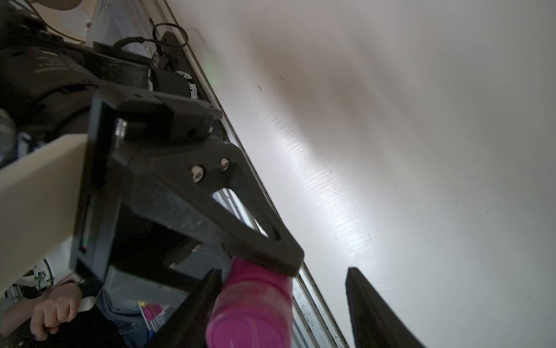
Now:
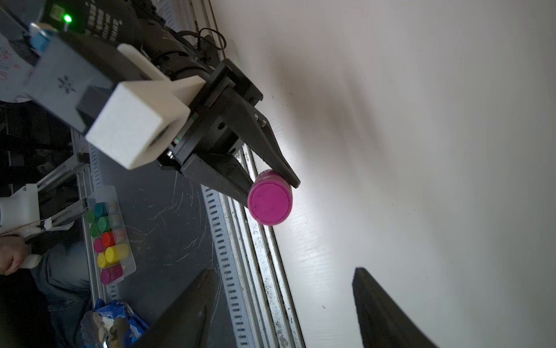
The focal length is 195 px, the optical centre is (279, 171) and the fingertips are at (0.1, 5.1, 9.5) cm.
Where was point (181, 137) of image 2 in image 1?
[87, 239]
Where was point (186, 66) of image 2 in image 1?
[72, 112]
